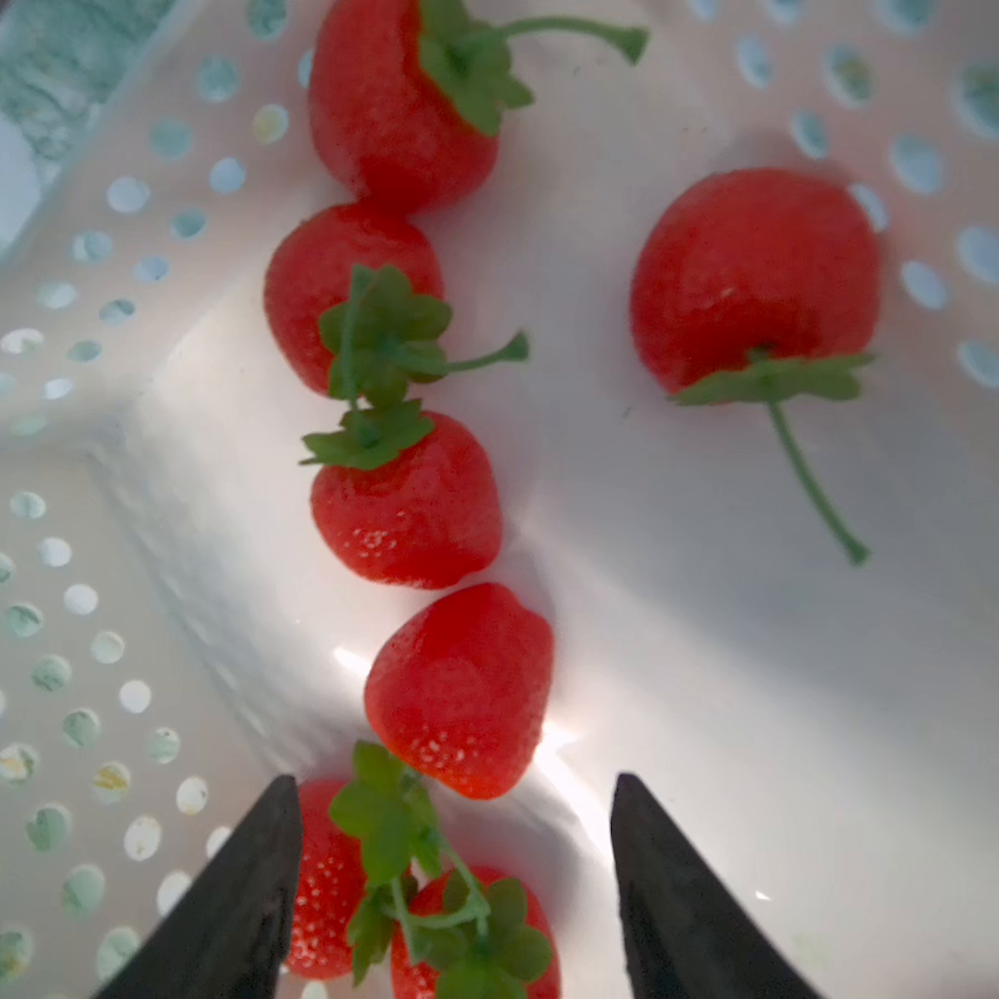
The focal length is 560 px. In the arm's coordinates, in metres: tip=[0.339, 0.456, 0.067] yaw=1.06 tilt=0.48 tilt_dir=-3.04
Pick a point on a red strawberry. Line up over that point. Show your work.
Red strawberry: pixel (461, 674)
Spot straight below the gripper: (474, 729)
Gap right in the picture ~ -0.004 m
Gap up in the picture ~ 0.011 m
Picture right, in the arm's axes = (cos(yaw), sin(yaw)) = (cos(1.06), sin(1.06)) = (0.489, 0.872)
Picture up, in the arm's axes = (-sin(yaw), cos(yaw)) = (-0.872, 0.489)
Move = gap right * picture right + gap up * picture up = -0.004 * (0.489, 0.872) + 0.011 * (-0.872, 0.489) = (-0.012, 0.002) m
Goal = tip + move = (0.339, 0.456) + (-0.012, 0.002) = (0.327, 0.458) m
Distance to move = sqrt((-0.012)**2 + 0.002**2) = 0.012 m
Already lined up (within 0.02 m)? 0.012 < 0.02, so yes
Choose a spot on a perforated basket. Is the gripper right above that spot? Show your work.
Perforated basket: pixel (51, 626)
Spot straight below the gripper: (474, 729)
Gap right in the picture ~ -0.122 m
Gap up in the picture ~ 0.009 m
Picture right, in the arm's axes = (cos(yaw), sin(yaw)) = (cos(1.06), sin(1.06)) = (0.489, 0.872)
Picture up, in the arm's axes = (-sin(yaw), cos(yaw)) = (-0.872, 0.489)
Move = gap right * picture right + gap up * picture up = -0.122 * (0.489, 0.872) + 0.009 * (-0.872, 0.489) = (-0.068, -0.102) m
Goal = tip + move = (0.339, 0.456) + (-0.068, -0.102) = (0.271, 0.354) m
Distance to move = sqrt((-0.068)**2 + (-0.102)**2) = 0.123 m
Lined up (within 0.02 m)? 0.123 >= 0.02, so no
